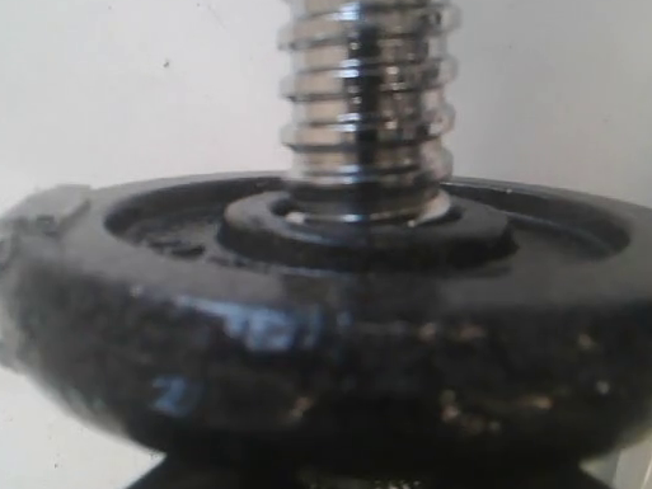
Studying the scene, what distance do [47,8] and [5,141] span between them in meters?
0.04

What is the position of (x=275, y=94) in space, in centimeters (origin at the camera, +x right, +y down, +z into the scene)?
(-1.3, -3.7, 15.4)

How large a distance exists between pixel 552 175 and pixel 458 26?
0.04 m

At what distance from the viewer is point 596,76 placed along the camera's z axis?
0.14 meters

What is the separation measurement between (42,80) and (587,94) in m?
0.14

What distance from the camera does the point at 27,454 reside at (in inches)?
7.10

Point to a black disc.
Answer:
(352,323)

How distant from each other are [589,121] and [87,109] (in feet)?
0.41

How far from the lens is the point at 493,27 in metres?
0.14

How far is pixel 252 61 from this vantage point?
15.4 cm

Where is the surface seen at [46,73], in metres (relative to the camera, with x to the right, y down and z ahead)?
(-0.073, -0.045, 0.166)

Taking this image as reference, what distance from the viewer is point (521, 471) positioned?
0.242 feet

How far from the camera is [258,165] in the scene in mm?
157

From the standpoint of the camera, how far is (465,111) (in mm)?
147

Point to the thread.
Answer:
(371, 67)

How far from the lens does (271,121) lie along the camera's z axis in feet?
0.51
